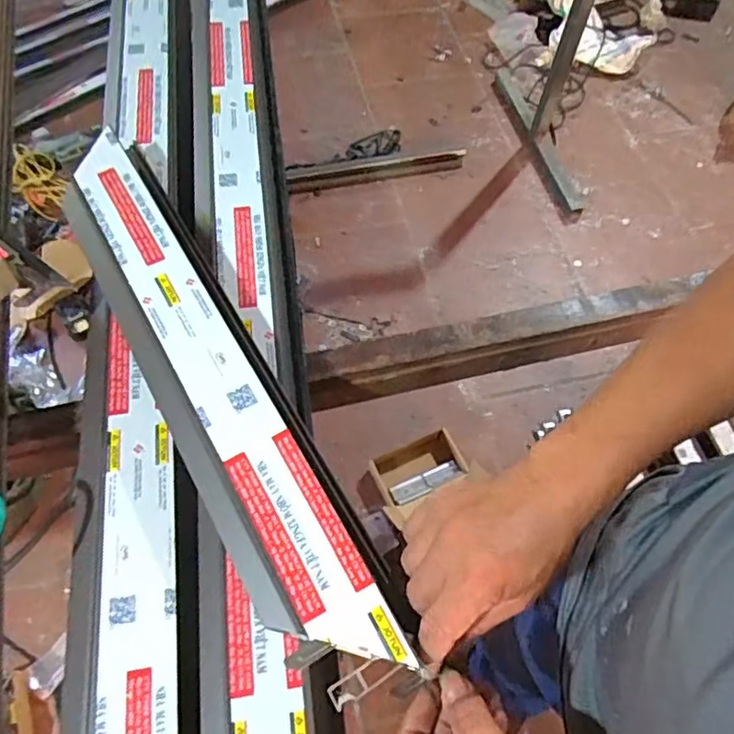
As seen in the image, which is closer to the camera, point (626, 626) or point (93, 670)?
point (626, 626)

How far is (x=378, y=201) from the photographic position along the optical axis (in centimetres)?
173.2

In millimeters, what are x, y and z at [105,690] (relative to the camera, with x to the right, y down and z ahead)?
(-167, 207, 390)

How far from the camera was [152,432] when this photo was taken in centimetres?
47.4

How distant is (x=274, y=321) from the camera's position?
1.754ft

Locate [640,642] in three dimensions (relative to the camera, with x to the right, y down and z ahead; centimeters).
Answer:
(14.7, 14.8, 32.8)

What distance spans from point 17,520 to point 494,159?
62.27 inches

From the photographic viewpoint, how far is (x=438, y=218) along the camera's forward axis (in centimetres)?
174.8

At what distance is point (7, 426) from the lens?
510 mm

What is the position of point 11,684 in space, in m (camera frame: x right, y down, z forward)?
(-0.653, 0.583, 1.120)

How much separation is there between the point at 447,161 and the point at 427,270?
0.41m

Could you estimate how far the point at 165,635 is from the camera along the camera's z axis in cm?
40.6

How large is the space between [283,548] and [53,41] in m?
2.43

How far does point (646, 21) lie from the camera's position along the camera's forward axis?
2.19 meters

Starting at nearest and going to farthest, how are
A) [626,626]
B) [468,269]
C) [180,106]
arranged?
[626,626] → [180,106] → [468,269]

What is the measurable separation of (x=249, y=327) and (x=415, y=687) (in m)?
0.30

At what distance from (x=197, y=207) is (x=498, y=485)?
0.39 metres

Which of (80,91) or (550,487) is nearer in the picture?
(550,487)

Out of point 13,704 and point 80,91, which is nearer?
point 13,704

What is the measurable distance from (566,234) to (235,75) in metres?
1.28

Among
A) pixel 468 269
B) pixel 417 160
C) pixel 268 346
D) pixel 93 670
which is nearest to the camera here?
pixel 93 670

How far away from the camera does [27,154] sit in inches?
66.41

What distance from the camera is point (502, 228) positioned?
1.74 metres
